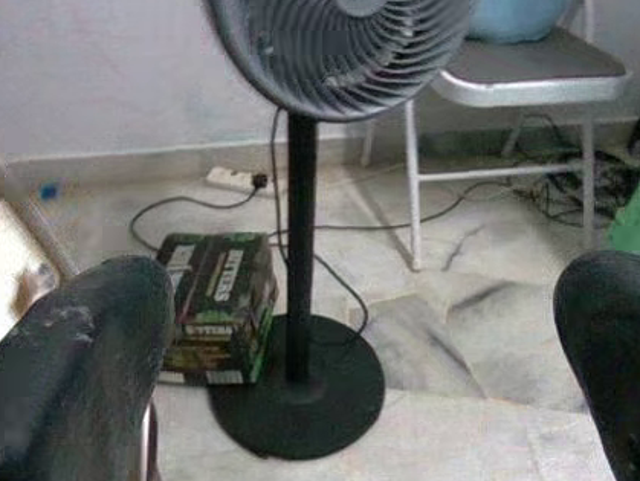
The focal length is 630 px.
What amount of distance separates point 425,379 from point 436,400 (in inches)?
1.69

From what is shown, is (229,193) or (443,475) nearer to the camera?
(443,475)

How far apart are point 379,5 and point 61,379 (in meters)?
0.55

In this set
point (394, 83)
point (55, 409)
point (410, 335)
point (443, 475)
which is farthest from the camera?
point (410, 335)

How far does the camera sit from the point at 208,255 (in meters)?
1.02

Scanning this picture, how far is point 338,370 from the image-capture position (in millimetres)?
1006

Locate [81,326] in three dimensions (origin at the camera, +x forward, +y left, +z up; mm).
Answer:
(70, 27, -10)

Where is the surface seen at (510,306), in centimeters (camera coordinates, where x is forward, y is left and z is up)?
(116.0, -35.7, -12.4)

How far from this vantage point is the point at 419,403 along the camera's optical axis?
3.235ft

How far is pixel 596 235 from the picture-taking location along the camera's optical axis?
1316 millimetres

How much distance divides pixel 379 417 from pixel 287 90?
1.926 ft

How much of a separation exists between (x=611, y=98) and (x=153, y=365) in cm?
118.7

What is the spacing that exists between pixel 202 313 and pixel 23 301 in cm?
65.3

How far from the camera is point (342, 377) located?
996 mm

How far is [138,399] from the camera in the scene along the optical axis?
0.290 ft

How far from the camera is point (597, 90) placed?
109.5cm

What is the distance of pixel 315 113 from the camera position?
0.58 meters

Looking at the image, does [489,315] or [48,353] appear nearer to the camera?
[48,353]

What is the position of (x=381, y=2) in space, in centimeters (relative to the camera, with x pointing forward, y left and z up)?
(55.7, -5.4, 21.2)

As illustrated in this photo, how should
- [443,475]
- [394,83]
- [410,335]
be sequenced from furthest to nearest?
[410,335], [443,475], [394,83]

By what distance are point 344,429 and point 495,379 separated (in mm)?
278

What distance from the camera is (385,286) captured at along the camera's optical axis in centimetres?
118.5

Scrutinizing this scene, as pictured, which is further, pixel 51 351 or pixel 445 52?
pixel 445 52
